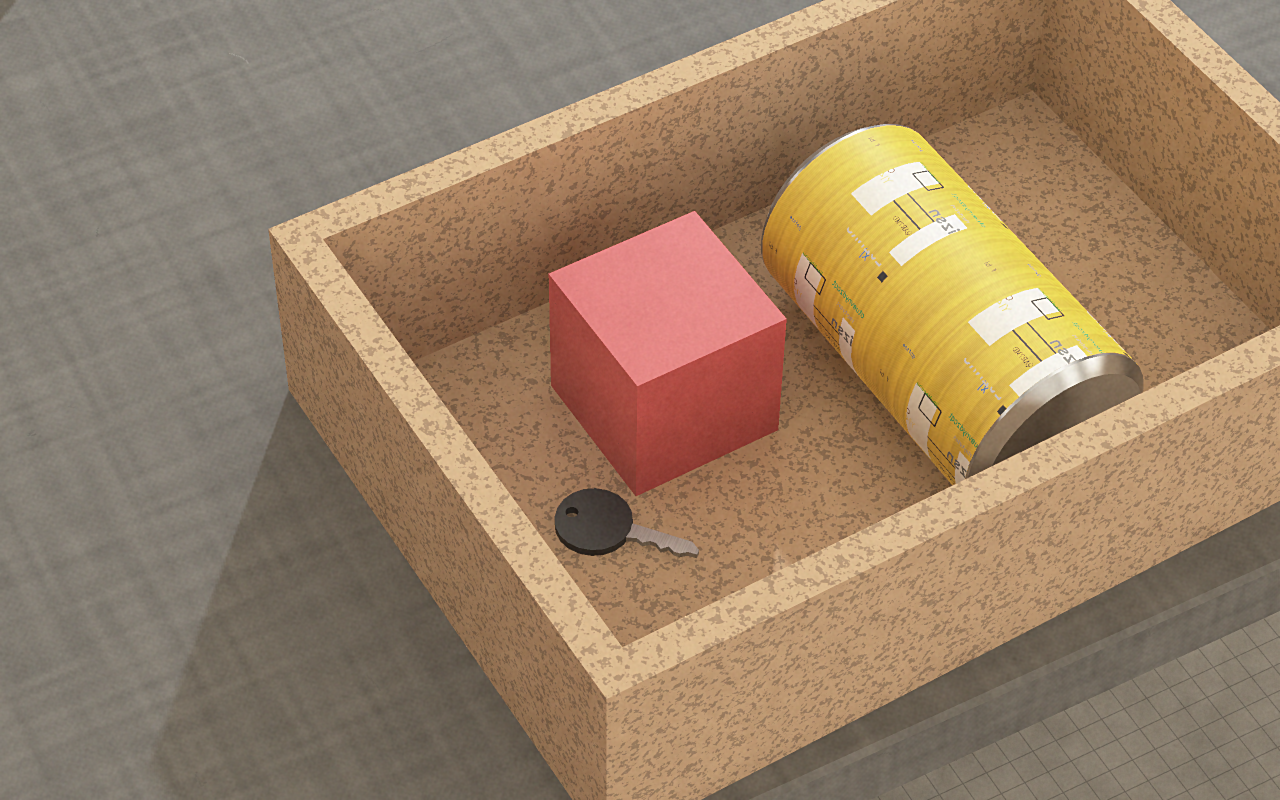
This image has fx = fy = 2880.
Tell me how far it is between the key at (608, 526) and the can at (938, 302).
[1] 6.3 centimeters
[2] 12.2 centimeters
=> [2] 12.2 centimeters
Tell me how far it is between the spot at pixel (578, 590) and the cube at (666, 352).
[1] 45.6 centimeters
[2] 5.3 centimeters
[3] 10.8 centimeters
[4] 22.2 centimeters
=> [3] 10.8 centimeters
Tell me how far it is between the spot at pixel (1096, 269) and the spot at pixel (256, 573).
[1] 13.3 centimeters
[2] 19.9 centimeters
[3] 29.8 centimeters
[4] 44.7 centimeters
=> [3] 29.8 centimeters
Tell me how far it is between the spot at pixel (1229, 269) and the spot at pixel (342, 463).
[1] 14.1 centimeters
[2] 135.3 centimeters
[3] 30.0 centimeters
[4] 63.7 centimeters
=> [3] 30.0 centimeters
